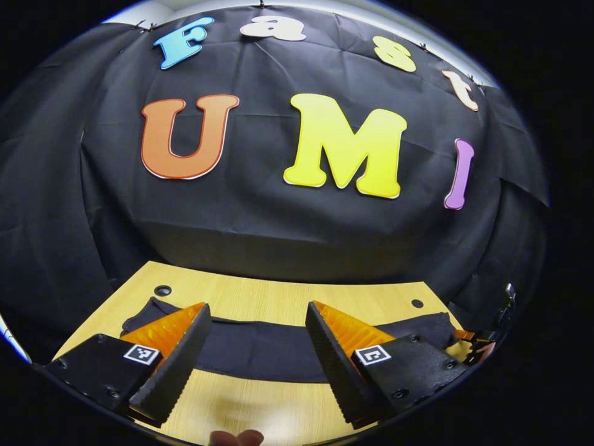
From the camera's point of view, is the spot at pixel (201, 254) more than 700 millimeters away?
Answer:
No.
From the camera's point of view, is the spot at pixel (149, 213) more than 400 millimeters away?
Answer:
Yes.
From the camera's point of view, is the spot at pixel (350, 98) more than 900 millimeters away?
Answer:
No.
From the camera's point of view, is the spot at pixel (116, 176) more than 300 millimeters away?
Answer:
Yes.
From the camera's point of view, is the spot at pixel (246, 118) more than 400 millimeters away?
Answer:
Yes.
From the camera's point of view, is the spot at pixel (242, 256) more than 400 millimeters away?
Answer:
Yes.
